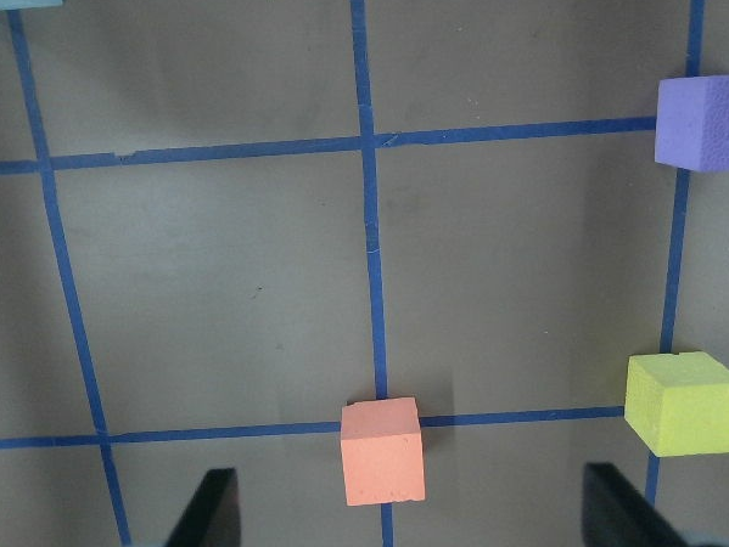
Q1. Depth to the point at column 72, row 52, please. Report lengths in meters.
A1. approximately 0.406 meters

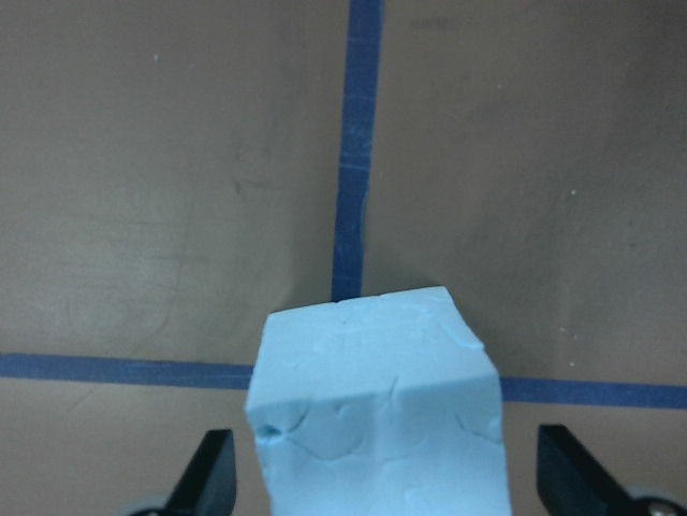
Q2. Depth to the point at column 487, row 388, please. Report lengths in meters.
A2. approximately 0.114 meters

